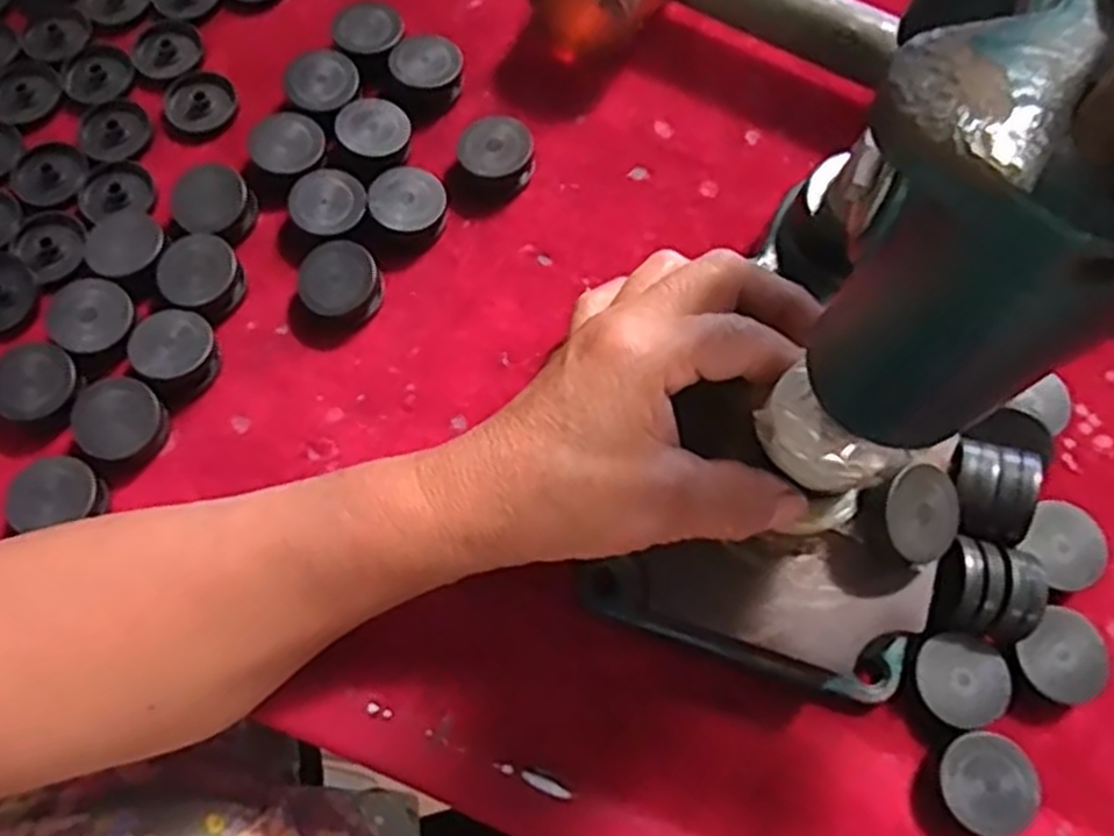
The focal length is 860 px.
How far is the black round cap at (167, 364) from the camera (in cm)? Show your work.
Endpoints: (142, 319), (208, 385)
Physical size ≈ 3.8 cm
Size in the image = √((208 - 142)² + (385 - 319)²) = 93 px
Distance = focal length · physical size / size in the image = 860 · 3.8 / 93 = 35.1 cm
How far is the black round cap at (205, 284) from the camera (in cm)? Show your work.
Endpoints: (213, 235), (213, 324)
Physical size ≈ 3.8 cm
Size in the image = 324 - 235 = 89 px
Distance = focal length · physical size / size in the image = 860 · 3.8 / 89 = 36.7 cm
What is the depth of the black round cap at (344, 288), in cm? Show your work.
Endpoints: (336, 239), (336, 327)
Physical size ≈ 3.7 cm
Size in the image = 327 - 239 = 88 px
Distance = focal length · physical size / size in the image = 860 · 3.7 / 88 = 36.2 cm
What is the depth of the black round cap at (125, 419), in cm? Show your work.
Endpoints: (70, 425), (168, 425)
Physical size ≈ 3.9 cm
Size in the image = 168 - 70 = 98 px
Distance = focal length · physical size / size in the image = 860 · 3.9 / 98 = 34.2 cm
